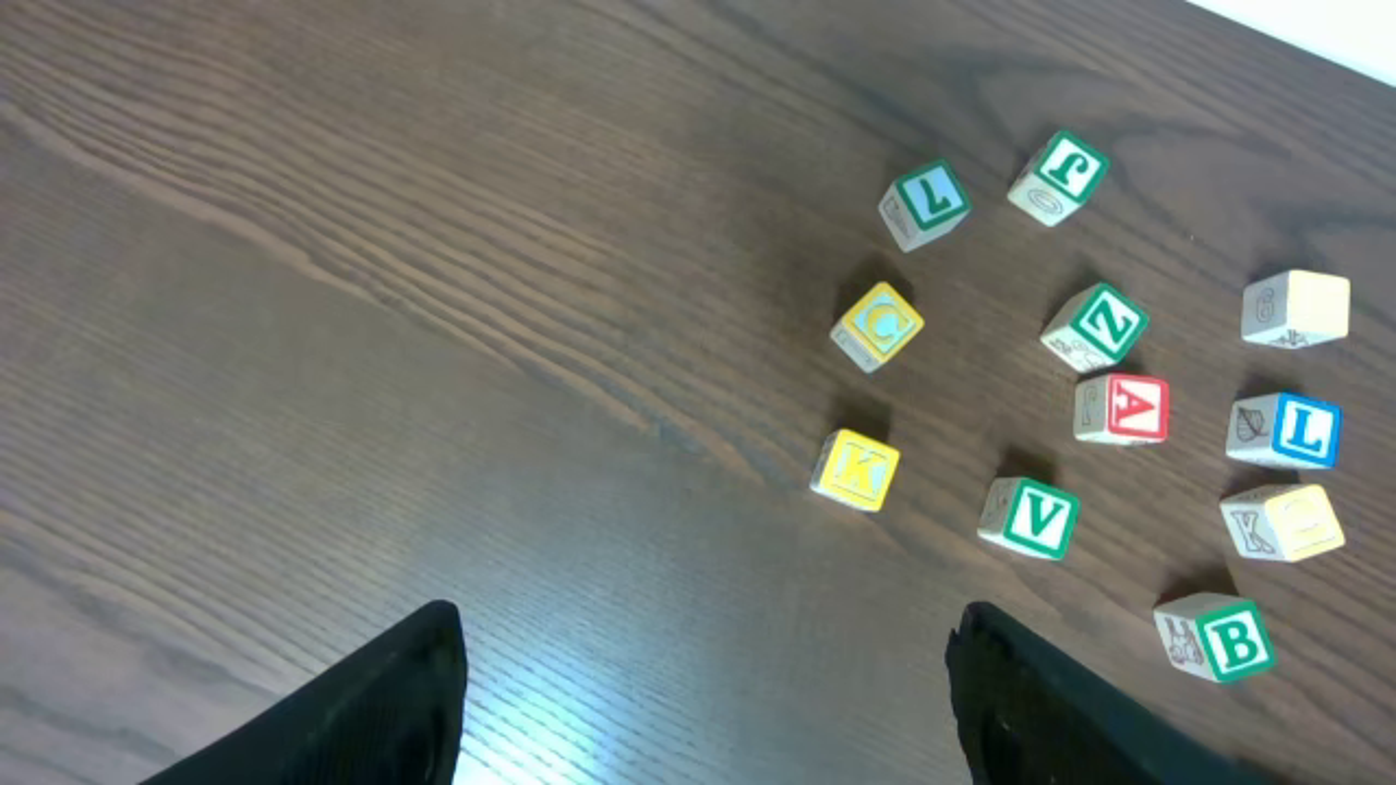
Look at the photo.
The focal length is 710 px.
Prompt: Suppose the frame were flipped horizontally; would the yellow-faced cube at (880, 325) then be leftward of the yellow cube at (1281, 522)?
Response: No.

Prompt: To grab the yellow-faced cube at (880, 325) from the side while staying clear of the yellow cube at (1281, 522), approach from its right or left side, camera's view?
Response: Left.

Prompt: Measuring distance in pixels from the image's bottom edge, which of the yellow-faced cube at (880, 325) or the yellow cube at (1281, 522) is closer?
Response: The yellow cube.

